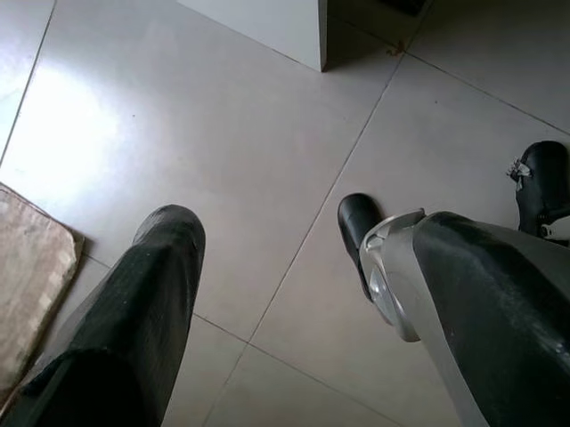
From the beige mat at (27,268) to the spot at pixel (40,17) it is 46.9 cm.
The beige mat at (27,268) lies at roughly 70.7 cm from the camera.
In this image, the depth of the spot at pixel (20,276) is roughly 71.1 cm.
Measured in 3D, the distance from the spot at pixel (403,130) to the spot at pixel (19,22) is 71.2 cm.
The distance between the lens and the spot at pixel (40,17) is 64.7 cm.
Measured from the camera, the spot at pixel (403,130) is 60.9 cm away.
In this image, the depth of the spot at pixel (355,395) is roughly 68.3 cm.
